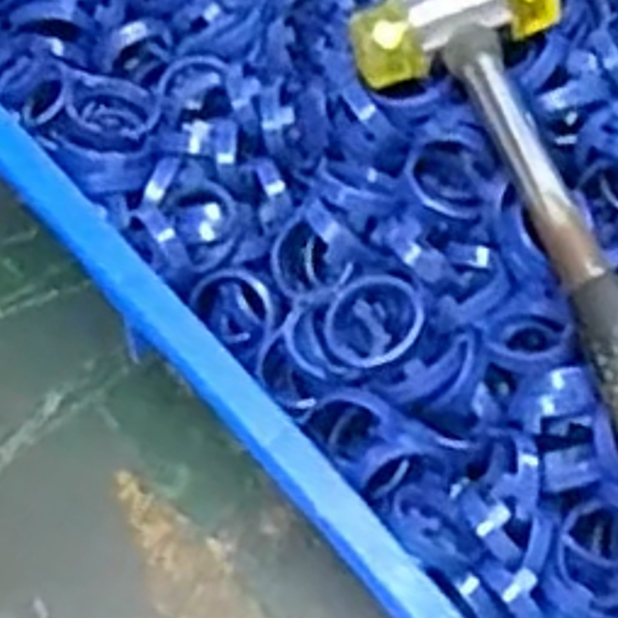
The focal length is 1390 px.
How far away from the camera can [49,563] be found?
42.0 centimetres

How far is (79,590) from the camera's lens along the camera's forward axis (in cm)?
41.7

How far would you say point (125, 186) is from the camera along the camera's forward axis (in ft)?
1.353

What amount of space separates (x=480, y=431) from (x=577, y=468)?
0.101 feet

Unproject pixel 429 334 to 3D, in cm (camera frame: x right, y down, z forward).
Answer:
(3.3, 0.7, 37.9)

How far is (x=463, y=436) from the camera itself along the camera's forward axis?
38.0 centimetres

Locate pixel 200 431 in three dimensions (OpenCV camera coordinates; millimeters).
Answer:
(-32, 37, 434)

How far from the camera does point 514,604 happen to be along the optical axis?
359 mm

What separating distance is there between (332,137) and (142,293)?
80 millimetres

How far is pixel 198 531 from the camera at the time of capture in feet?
1.386

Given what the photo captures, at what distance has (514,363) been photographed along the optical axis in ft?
1.224

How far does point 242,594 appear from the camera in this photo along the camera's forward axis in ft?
1.363

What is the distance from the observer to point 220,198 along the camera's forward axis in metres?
0.409

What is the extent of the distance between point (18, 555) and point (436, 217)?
15.6 centimetres

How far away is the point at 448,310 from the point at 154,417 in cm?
10.9

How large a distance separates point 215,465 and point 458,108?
0.130 meters

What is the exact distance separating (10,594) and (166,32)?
0.184 m

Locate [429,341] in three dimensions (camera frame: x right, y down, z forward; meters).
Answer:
(0.033, 0.009, 0.377)
